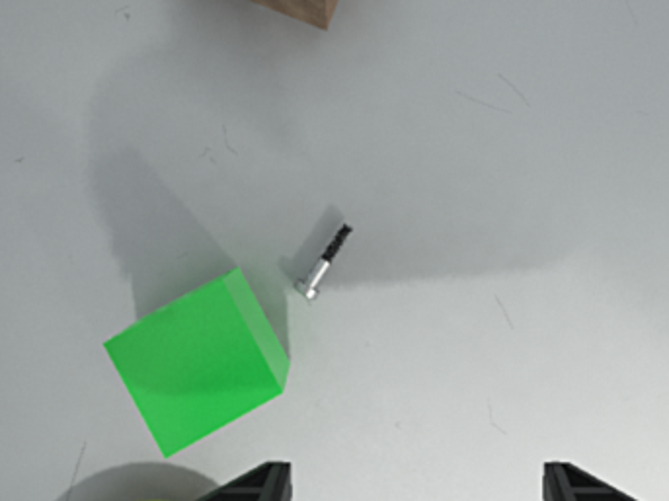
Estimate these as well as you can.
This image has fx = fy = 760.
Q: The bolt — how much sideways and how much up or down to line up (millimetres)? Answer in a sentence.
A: Slide 27 mm left and 20 mm up.
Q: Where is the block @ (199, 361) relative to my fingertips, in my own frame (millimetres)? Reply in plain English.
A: 52 mm left, 9 mm up and 32 mm forward in the gripper frame.
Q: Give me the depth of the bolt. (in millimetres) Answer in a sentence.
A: It's about 212 mm away.
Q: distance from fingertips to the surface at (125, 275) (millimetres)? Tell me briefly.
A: 105 mm in a straight line.
